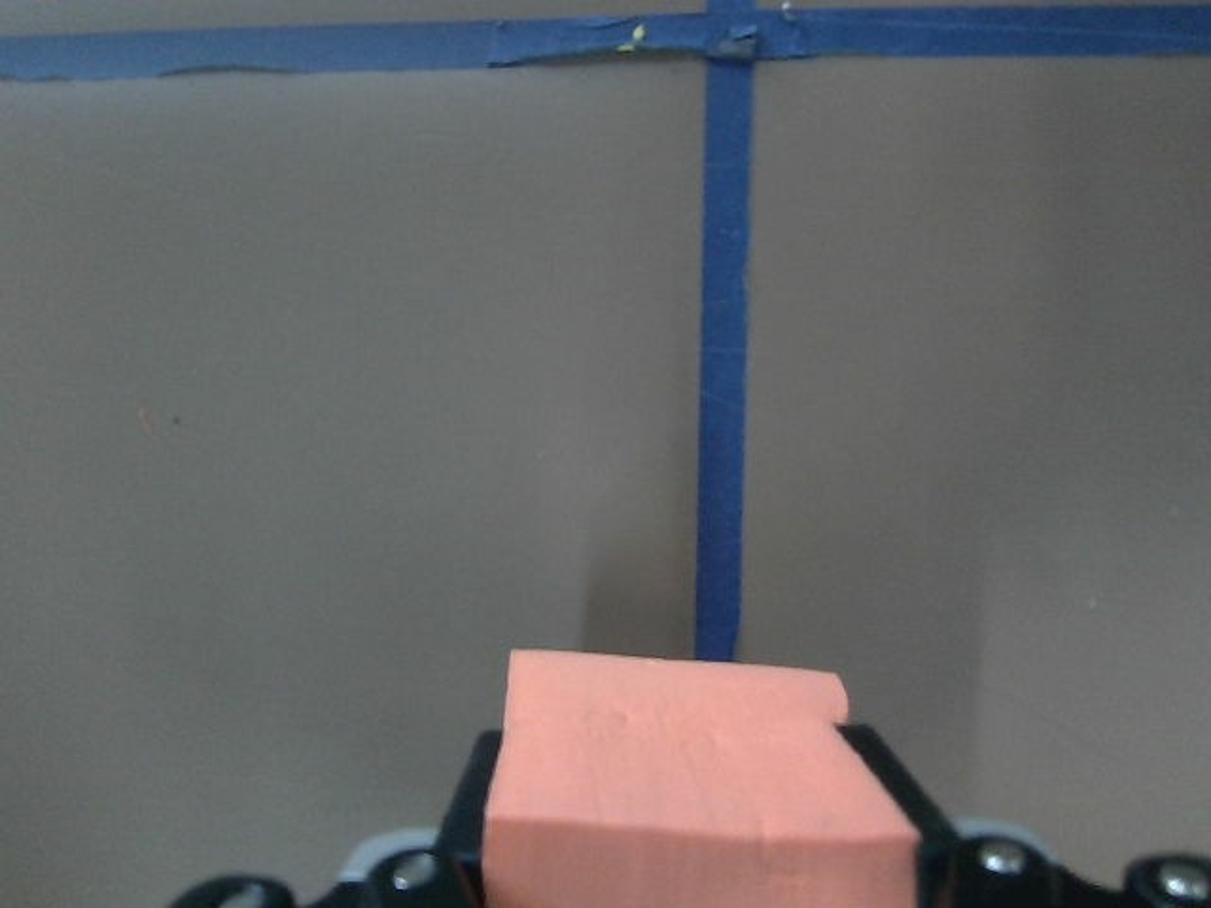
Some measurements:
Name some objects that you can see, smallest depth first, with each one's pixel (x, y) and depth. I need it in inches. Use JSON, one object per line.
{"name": "blue tape", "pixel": [733, 31], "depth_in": 7.2}
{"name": "blue tape", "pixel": [729, 95], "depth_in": 7.3}

